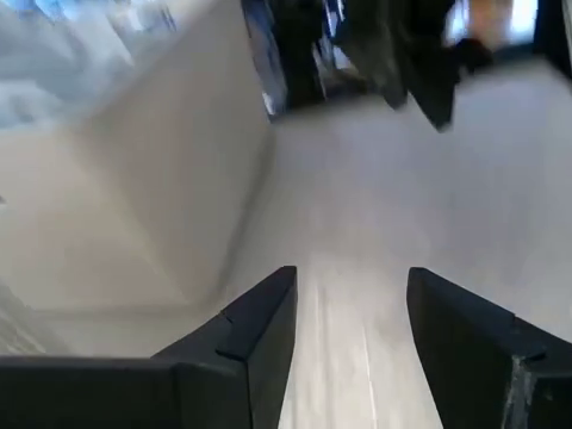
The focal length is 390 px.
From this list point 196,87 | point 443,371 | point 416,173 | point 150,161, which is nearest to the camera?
point 443,371

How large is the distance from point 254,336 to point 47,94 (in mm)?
347

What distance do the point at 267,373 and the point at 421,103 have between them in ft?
0.946

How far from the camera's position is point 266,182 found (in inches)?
21.24

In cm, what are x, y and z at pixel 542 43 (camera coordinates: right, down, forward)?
(36.8, -24.5, 53.2)

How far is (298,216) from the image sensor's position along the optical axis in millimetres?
470

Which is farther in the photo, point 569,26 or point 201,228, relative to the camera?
point 569,26

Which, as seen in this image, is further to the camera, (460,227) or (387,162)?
(387,162)

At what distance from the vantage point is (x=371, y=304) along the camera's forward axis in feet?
1.150

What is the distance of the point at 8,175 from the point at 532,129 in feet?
1.768

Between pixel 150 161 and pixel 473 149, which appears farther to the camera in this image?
pixel 473 149

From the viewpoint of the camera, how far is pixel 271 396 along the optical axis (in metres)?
0.076

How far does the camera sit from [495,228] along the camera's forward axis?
1.220 ft

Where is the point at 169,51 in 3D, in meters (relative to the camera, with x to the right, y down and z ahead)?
(-0.097, -0.136, 0.328)

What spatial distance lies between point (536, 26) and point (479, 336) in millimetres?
637

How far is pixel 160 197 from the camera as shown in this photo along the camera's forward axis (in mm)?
315

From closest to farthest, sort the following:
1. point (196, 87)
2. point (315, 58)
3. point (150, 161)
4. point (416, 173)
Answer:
point (150, 161), point (196, 87), point (416, 173), point (315, 58)

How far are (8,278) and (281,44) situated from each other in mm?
444

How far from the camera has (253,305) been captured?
0.079 m

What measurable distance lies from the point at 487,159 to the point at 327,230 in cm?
21.2

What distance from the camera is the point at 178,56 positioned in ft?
1.124

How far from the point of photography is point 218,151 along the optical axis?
0.419 m

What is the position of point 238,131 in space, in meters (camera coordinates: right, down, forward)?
(-0.057, -0.101, 0.478)
